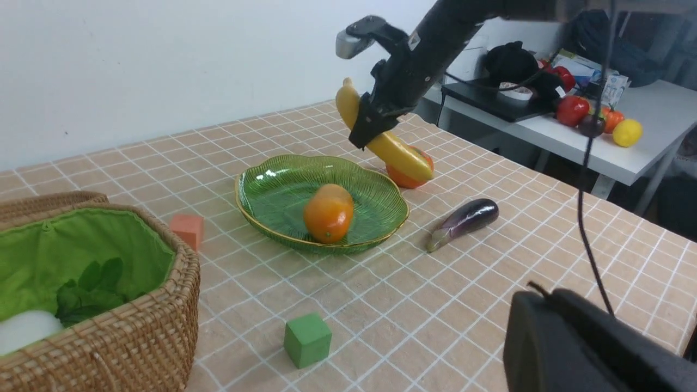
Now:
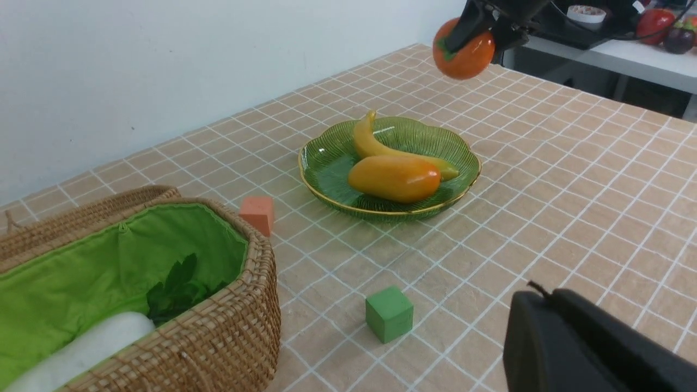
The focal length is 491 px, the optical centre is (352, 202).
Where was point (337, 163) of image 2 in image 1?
[273, 193]
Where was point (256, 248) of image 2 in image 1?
[183, 260]
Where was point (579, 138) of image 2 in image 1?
[498, 198]
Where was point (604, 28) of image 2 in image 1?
[530, 106]
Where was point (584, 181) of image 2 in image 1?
[499, 236]
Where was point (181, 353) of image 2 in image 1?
[93, 353]
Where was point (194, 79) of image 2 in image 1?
[139, 94]
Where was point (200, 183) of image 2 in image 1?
[130, 196]
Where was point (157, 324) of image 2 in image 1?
[67, 325]
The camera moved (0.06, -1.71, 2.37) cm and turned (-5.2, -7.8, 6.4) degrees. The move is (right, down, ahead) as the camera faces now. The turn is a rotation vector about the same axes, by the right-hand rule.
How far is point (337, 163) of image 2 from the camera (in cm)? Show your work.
Match in image 1: (273, 193)
Lens distortion: small
With the camera's turn undone = (273, 193) rotated by (5.2, 7.8, -6.4) degrees = (337, 154)
Disparity in y = 154 − 163 = -9 px, too small to triangulate
Depth ≈ 75.7 cm
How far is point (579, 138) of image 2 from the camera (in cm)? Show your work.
Match in image 1: (498, 198)
Lens distortion: small
With the camera's turn undone = (498, 198) rotated by (5.2, 7.8, -6.4) degrees = (571, 131)
Disparity in x = 571 − 579 = -8 px, too small to triangulate
Depth ≈ 86.6 cm
